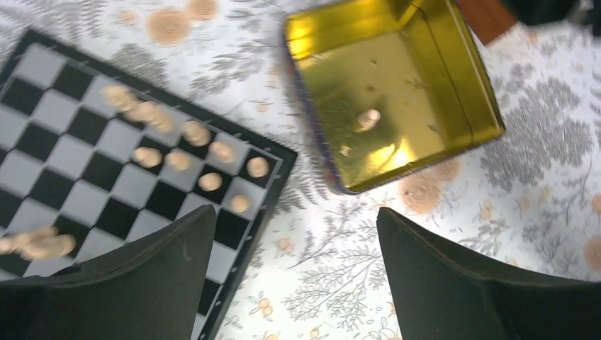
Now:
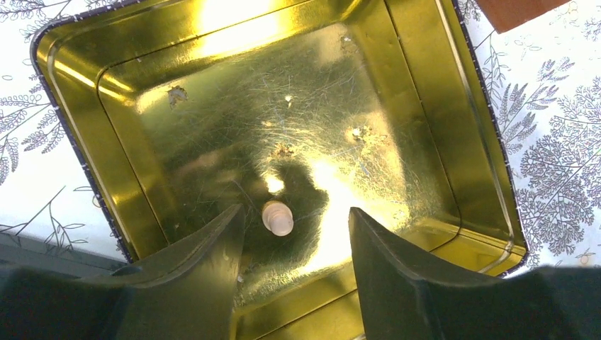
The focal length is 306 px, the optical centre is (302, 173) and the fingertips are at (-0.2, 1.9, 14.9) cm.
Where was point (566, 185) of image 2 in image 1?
[531, 141]
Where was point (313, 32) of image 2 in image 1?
[385, 34]
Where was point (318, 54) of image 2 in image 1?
[388, 45]
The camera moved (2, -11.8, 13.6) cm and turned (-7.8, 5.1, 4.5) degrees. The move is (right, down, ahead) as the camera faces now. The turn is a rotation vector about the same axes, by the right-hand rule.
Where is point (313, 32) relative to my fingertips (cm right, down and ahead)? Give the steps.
In image 1: (385, 34)
Lens distortion: small
Corrected for the turn = (385, 34) rotated by (7.8, -5.1, -4.5) degrees = (348, -22)
Shift in y = -22 - 32 = -54 px
Pixels from centre = -22 - 173 = -195 px
Depth = (focal length × move down - pixels from centre × move ahead) / shift = (306 × (-11.8) - (-195) × 13.6) / (-54) = (-3610.8 - (-2652)) / (-54) = -958.8 / (-54) = 17.8 cm
Right of the camera = (x - centre x) × depth / focal length = (313 - 302) × 17.8 / 306 = 0.6 cm
Down from the camera = (y - centre y) × depth / focal length = (32 - 173) × 17.8 / 306 = -8.2 cm
Offset = (right, down, depth) - fingertips = (0.6, -8.2, 17.8) - (-0.2, 1.9, 14.9) = (0.8, -10.1, 2.9) cm
Would the fingertips close on that exact spot? no
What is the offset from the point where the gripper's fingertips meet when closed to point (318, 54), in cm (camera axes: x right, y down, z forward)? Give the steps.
In image 1: (388, 45)
Lens distortion: small
Corrected for the turn = (388, 45) rotated by (7.8, -5.1, -4.5) degrees = (352, -10)
Shift in y = -10 - 54 = -64 px
Pixels from centre = -10 - 173 = -183 px
Depth = (focal length × move down - pixels from centre × move ahead) / shift = (306 × (-11.8) - (-183) × 13.6) / (-64) = (-3610.8 - (-2488.8)) / (-64) = -1122 / (-64) = 17.5 cm
Right of the camera = (x - centre x) × depth / focal length = (318 - 302) × 17.5 / 306 = 0.9 cm
Down from the camera = (y - centre y) × depth / focal length = (54 - 173) × 17.5 / 306 = -6.8 cm
Offset = (right, down, depth) - fingertips = (0.9, -6.8, 17.5) - (-0.2, 1.9, 14.9) = (1.1, -8.7, 2.6) cm
Would the fingertips close on that exact spot? no
